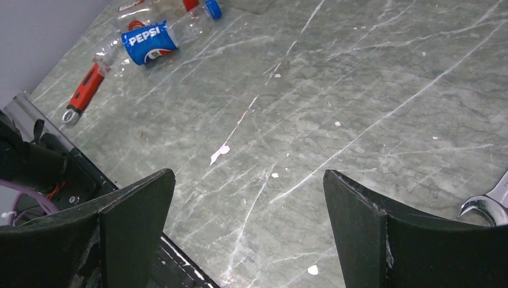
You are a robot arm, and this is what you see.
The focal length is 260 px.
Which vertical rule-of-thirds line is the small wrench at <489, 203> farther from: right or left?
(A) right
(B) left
(B) left
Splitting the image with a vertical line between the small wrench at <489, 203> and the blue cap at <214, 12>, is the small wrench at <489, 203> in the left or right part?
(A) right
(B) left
(A) right
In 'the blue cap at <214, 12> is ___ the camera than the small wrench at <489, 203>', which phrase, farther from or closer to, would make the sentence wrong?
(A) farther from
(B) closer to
(B) closer to
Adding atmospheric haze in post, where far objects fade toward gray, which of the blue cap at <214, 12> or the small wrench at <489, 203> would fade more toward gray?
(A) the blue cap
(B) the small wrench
(A) the blue cap
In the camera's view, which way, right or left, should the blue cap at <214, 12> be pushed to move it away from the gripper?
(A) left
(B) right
(A) left
